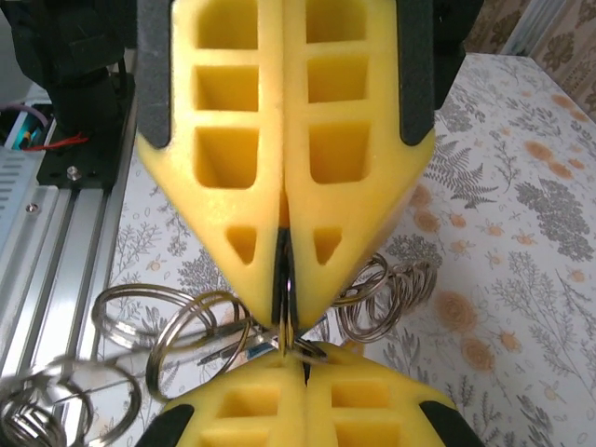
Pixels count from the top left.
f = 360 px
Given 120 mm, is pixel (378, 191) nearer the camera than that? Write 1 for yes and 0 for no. 1
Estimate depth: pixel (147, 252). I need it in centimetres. Maybe 33.3 cm.
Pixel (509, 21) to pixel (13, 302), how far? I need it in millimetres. Somewhere around 930 mm.
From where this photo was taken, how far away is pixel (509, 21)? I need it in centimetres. Somewhere near 73.8 cm.
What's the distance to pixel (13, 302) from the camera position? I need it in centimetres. Estimated at 28.9 cm.
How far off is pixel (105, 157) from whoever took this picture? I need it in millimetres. About 381 mm from the camera.
